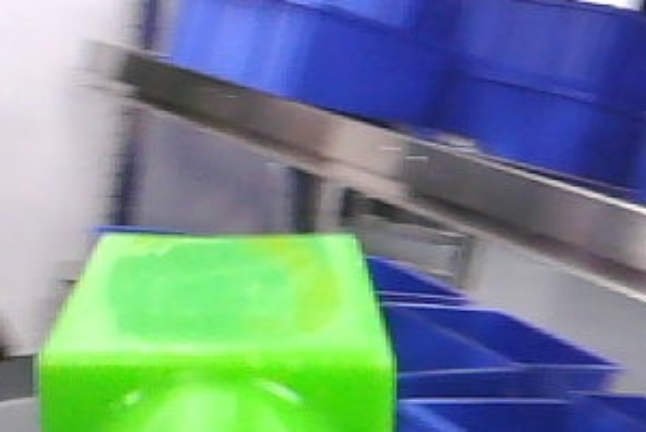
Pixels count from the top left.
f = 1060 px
Q: how wide would u say the large blue crate located at (x=302, y=48) is
Give it in cm.
A: 16 cm
